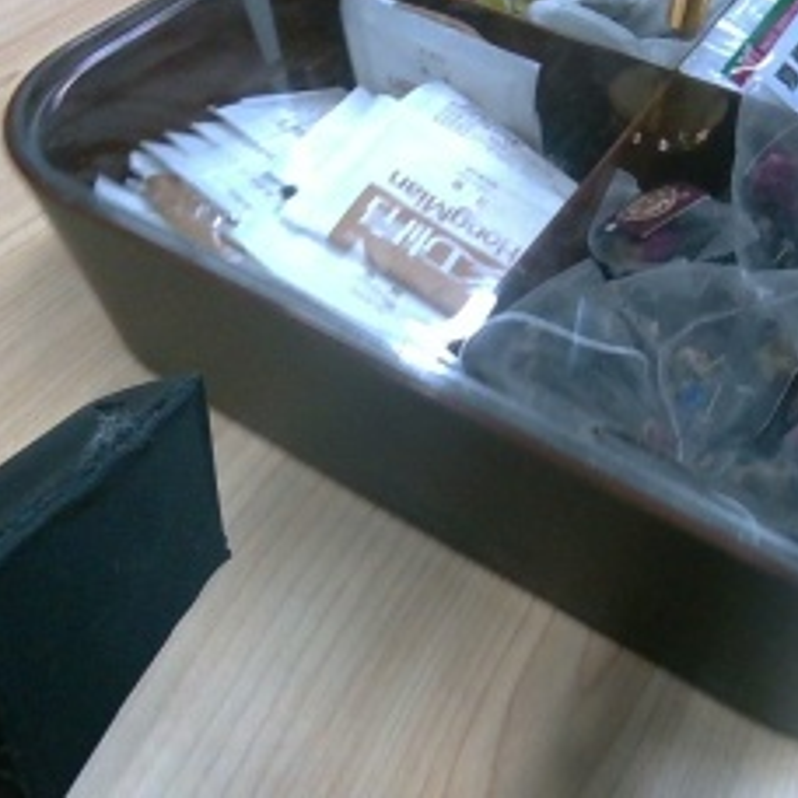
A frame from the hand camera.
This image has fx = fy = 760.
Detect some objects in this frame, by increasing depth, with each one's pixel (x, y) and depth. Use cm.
- clear plastic pouch: [565, 351], 14.8 cm
- clear plastic pouch: [631, 229], 18.1 cm
- white green tea packet: [439, 201], 19.5 cm
- white green tea packet: [127, 197], 20.1 cm
- white green tea packet: [218, 162], 21.4 cm
- white green tea packet: [337, 131], 22.6 cm
- white green tea packet: [274, 124], 22.8 cm

